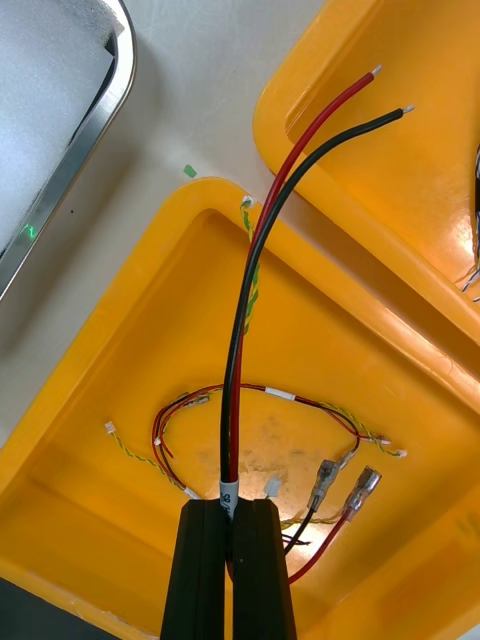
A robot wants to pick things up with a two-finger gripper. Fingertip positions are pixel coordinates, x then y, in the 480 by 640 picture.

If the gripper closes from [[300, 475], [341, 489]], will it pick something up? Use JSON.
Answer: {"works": true}

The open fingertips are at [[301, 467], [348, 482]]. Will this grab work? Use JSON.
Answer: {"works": true}

